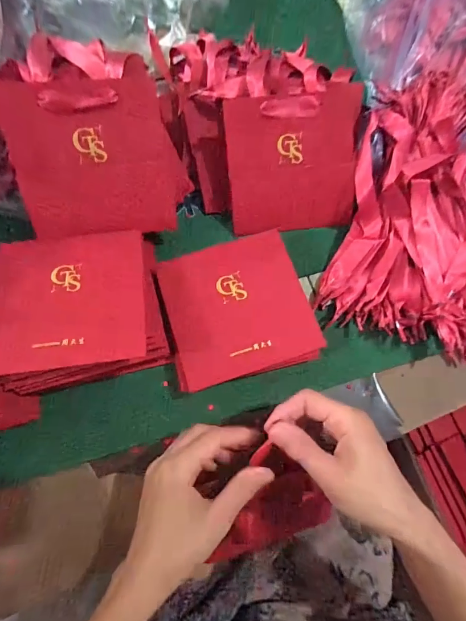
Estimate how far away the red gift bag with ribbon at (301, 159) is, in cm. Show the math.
Endpoints: (332, 83), (332, 226)
Actual span ≈ 16.1 cm
Apparent span = 226 - 83 = 143 px
Focal length ≈ 360 px
Distance from the camera = focal length × actual span / apparent span = 360 × 16.1 / 143 = 40.5 cm
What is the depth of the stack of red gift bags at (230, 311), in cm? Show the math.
Endpoints: (175, 365), (319, 325)
Actual span ≈ 15.5 cm
Apparent span = √((319 - 175)² + (365 - 325)²) = 149 px
Distance from the camera = focal length × actual span / apparent span = 360 × 15.5 / 149 = 37.4 cm
